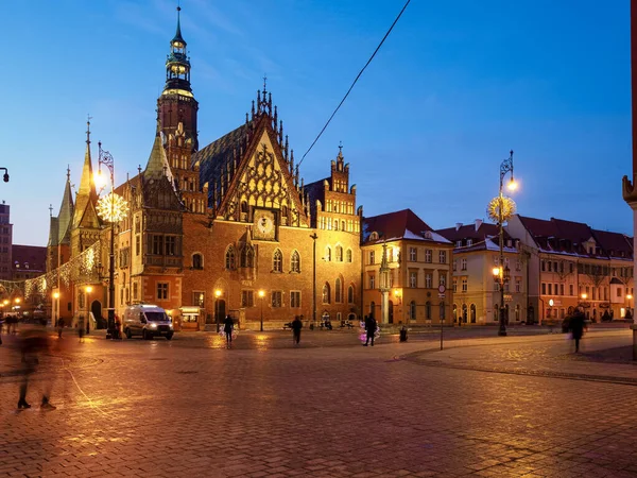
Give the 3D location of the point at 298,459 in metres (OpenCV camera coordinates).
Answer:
(-0.24, 2.66, 7.48)

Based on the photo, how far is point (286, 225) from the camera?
210ft

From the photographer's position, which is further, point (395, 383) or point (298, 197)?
point (298, 197)

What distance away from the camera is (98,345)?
31750 millimetres

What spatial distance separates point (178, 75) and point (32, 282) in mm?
30559

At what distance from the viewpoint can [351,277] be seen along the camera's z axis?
225ft

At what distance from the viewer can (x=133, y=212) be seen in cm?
5747

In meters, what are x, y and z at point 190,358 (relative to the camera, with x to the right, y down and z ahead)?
(-4.76, 4.44, 23.03)

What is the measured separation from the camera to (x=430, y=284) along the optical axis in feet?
227

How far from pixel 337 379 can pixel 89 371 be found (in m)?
7.56

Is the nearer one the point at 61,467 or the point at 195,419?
the point at 61,467

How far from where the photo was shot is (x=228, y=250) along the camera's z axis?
199 ft

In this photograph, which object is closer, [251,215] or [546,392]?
[546,392]

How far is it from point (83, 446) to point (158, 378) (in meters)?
8.03

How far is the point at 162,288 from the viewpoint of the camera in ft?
181

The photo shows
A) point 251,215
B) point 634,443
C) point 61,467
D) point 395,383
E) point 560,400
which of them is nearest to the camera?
point 61,467

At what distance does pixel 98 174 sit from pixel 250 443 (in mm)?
29495

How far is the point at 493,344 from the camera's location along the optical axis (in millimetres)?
31062

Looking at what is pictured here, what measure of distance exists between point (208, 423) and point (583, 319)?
19.7 metres

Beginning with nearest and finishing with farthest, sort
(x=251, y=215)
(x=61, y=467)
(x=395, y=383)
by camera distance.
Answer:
(x=61, y=467), (x=395, y=383), (x=251, y=215)

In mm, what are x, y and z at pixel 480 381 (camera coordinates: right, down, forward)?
(4028, 3553, 15414)

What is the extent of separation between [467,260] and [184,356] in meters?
58.4

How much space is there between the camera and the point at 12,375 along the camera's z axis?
56.6ft
